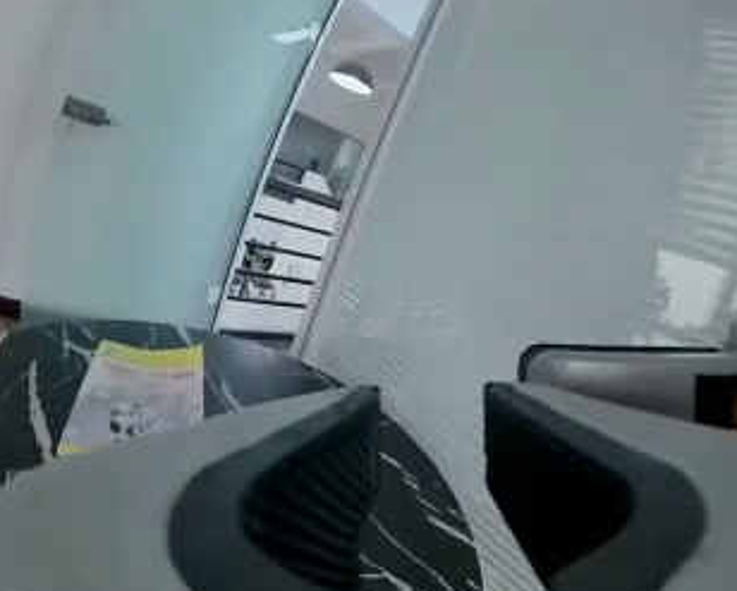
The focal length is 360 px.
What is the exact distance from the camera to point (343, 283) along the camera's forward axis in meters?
1.043

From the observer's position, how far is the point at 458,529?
1.729ft

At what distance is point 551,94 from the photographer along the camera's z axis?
567 millimetres

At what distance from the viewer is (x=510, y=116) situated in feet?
2.107

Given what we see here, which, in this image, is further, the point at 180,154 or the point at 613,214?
the point at 180,154

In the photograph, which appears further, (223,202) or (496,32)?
(223,202)

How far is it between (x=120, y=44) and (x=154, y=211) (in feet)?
2.644

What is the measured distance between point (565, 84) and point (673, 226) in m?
0.351

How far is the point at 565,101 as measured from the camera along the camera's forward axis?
1.780 ft

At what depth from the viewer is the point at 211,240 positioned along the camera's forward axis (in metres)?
1.943

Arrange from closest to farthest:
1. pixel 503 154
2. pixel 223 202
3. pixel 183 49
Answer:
pixel 503 154
pixel 183 49
pixel 223 202

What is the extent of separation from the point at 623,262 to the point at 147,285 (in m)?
2.073

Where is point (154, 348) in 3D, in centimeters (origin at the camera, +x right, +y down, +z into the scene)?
(-40.9, 11.1, 67.7)

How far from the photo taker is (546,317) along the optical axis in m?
0.555

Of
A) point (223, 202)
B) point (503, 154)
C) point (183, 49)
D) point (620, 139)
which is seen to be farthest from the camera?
point (223, 202)

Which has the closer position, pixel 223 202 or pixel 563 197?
pixel 563 197

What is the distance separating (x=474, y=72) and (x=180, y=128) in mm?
1493

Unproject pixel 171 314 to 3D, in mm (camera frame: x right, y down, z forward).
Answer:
(-1098, 135, 1982)

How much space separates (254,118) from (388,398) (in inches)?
64.05

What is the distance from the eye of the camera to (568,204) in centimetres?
53.6

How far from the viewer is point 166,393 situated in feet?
1.899

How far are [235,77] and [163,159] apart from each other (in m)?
0.543

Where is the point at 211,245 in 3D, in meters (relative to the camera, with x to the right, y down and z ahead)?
(-0.866, -0.252, 1.954)
